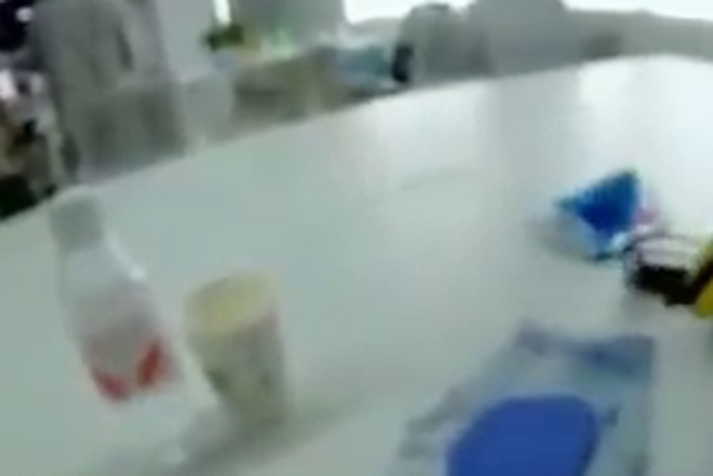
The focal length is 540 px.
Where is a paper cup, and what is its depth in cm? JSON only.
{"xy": [233, 328], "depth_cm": 29.3}
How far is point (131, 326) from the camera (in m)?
0.26
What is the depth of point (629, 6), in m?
2.42
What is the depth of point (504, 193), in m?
0.66
